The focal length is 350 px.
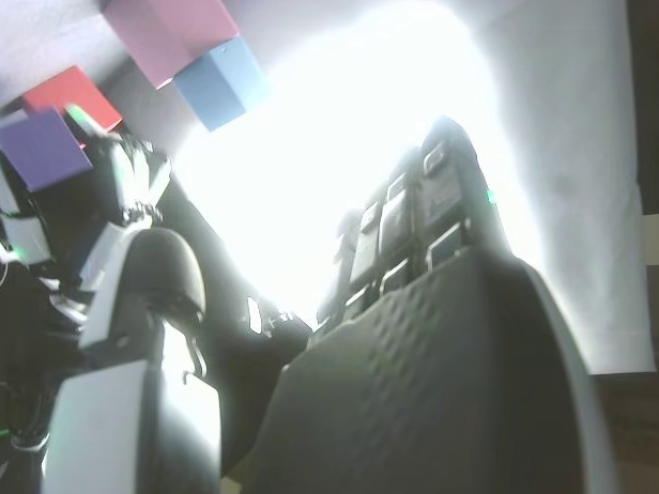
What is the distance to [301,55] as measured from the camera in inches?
16.79

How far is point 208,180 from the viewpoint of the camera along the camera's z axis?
2.039 ft

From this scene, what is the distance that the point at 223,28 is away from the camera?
293 millimetres

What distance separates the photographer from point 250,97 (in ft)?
0.991

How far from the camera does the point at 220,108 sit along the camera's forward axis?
0.992ft

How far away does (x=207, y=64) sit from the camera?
28.1cm
